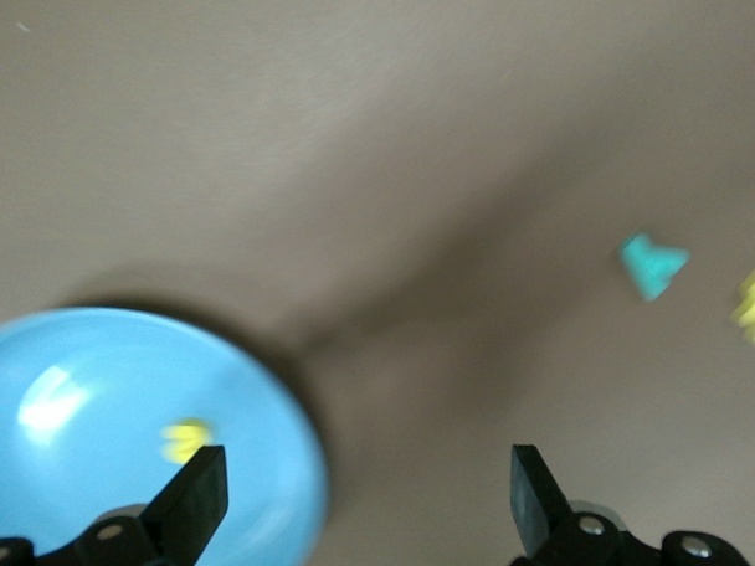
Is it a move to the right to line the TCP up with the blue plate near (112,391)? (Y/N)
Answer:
N
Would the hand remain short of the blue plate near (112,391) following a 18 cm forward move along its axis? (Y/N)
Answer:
N
